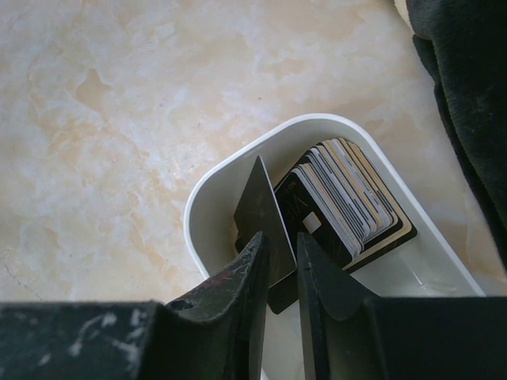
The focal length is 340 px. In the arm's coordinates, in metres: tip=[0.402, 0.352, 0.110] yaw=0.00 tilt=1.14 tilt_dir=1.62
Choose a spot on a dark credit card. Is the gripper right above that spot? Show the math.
Dark credit card: at (262, 209)
Where the gripper would land: (285, 241)
Offset right in the image ≈ -0.013 m
Offset up in the image ≈ 0.017 m
Image right, in the arm's axes = (cos(yaw), sin(yaw)) = (cos(0.00), sin(0.00)) = (1.000, 0.000)
Image up, in the arm's axes = (-sin(yaw), cos(yaw)) = (0.000, 1.000)
Move = offset right × image right + offset up × image up = -0.013 × (1.000, 0.000) + 0.017 × (0.000, 1.000) = (-0.013, 0.017) m
New position = tip + move = (0.402, 0.352) + (-0.013, 0.017) = (0.389, 0.369) m
Length of the move = √((-0.013)² + 0.017²) = 0.021 m
Lined up (within 0.02 m)? 0.021 ≥ 0.02, so no
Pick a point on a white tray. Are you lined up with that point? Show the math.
White tray: at (196, 199)
Where the gripper would land: (285, 241)
Offset right in the image ≈ -0.045 m
Offset up in the image ≈ 0.021 m
Image right, in the arm's axes = (cos(yaw), sin(yaw)) = (cos(0.00), sin(0.00)) = (1.000, 0.000)
Image up, in the arm's axes = (-sin(yaw), cos(yaw)) = (0.000, 1.000)
Move = offset right × image right + offset up × image up = -0.045 × (1.000, 0.000) + 0.021 × (0.000, 1.000) = (-0.045, 0.021) m
New position = tip + move = (0.402, 0.352) + (-0.045, 0.021) = (0.357, 0.373) m
Length of the move = √((-0.045)² + 0.021²) = 0.050 m
Lined up (within 0.02 m)? 0.050 ≥ 0.02, so no
